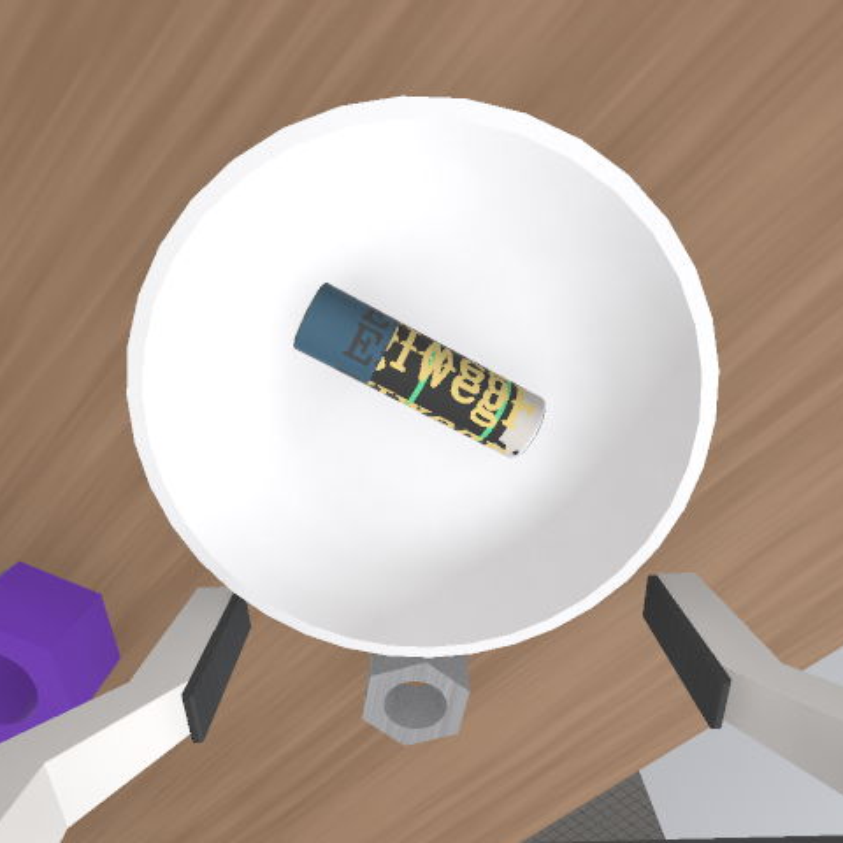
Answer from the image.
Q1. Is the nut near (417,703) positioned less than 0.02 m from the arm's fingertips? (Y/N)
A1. N.

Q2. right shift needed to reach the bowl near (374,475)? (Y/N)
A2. N.

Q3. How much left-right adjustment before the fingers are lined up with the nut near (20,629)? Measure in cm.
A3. I'd say 10 cm left.

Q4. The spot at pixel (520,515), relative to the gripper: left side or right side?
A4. That's right.

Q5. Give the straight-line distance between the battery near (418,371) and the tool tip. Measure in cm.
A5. 6 cm away.

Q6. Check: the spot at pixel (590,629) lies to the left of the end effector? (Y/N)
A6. N.

